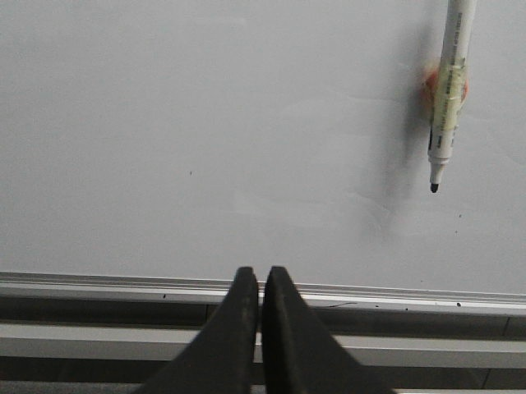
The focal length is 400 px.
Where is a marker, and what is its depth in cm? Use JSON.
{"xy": [449, 93], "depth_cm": 25.2}
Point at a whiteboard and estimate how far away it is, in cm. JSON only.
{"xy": [189, 139], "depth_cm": 26.7}
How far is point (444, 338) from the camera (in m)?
0.353
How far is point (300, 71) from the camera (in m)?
0.259
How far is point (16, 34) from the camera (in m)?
0.236
